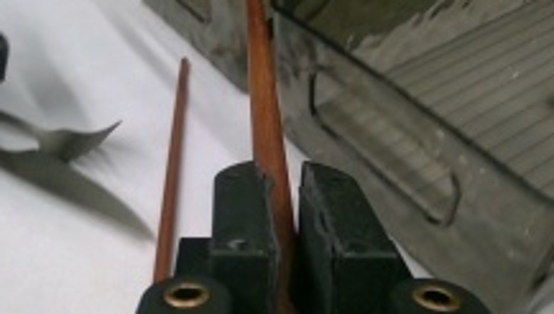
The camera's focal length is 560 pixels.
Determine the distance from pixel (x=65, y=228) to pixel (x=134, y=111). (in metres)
0.088
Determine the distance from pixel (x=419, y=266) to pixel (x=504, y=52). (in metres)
0.165
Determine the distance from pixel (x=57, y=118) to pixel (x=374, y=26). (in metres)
0.187
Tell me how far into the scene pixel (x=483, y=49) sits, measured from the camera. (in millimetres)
344
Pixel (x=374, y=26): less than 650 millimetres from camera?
Yes.
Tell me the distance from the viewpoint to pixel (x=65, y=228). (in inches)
10.2
